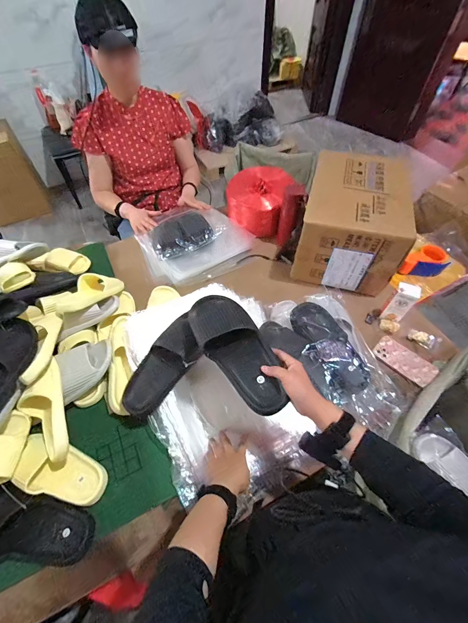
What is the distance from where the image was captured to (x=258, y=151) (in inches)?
52.76

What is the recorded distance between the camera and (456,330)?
4.951 feet

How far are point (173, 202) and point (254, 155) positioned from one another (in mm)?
481

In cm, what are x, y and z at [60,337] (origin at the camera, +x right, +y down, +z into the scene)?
(-41.7, 6.3, 67.5)

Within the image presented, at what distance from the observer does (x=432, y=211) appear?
1.42 meters

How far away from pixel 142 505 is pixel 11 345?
17.14 inches

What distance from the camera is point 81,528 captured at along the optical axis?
0.56m

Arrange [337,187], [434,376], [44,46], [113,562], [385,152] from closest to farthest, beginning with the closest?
[113,562]
[434,376]
[337,187]
[44,46]
[385,152]

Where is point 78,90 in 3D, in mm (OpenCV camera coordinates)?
(-973, -1381, 1761)

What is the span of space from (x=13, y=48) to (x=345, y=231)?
215.4cm

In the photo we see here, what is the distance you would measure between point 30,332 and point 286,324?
60.7 cm

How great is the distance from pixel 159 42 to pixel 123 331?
84.52 inches

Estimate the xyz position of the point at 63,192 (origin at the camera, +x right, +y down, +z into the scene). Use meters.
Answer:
(-1.251, -0.873, 2.063)

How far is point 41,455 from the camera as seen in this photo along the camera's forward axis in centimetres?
63.3

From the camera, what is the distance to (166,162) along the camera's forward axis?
3.733ft

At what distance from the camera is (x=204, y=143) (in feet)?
6.95

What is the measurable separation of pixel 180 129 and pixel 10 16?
1.33m

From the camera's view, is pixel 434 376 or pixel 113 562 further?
pixel 434 376

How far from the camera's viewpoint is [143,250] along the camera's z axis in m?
1.00

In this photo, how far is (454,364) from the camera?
0.72 m

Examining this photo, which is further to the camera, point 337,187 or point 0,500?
point 337,187

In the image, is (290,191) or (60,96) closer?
(290,191)

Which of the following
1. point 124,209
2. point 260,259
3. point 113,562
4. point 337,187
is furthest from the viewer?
point 124,209
